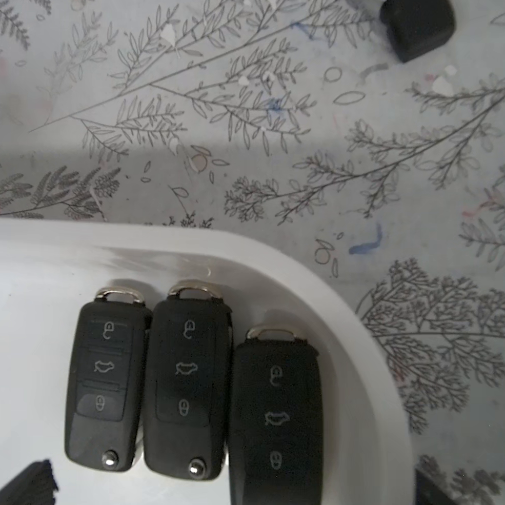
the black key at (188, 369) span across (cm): 3.2
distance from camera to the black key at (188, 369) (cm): 12.6
